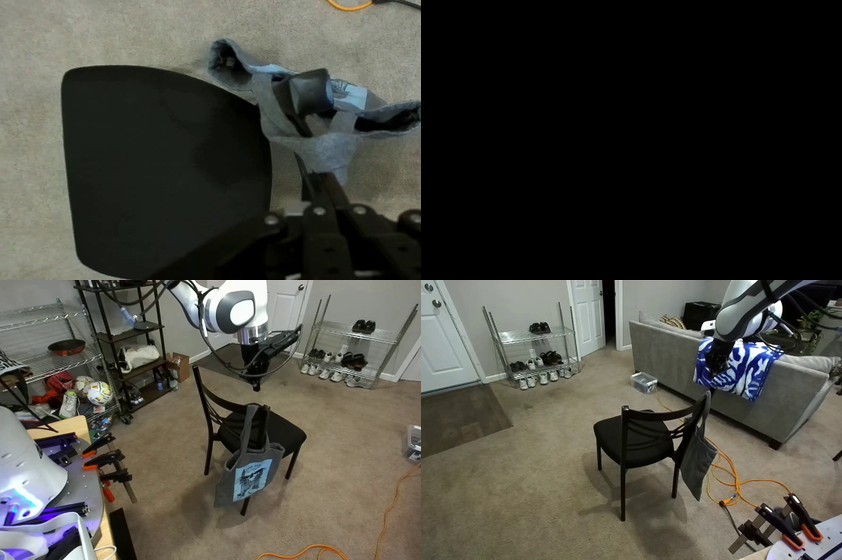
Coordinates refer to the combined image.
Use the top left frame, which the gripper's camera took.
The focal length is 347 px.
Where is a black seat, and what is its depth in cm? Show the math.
Pixel: (163, 168)
Edges: (66, 177), (271, 161)
Apparent size = √((271 − 66)² + (177 − 161)²) = 206 px
Physical size ≈ 42.5 cm
Distance = focal length × physical size / apparent size = 347 × 42.5 / 206 = 71.6 cm
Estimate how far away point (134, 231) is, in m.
0.725
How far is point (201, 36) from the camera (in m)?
1.076
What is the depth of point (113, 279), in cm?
135.3
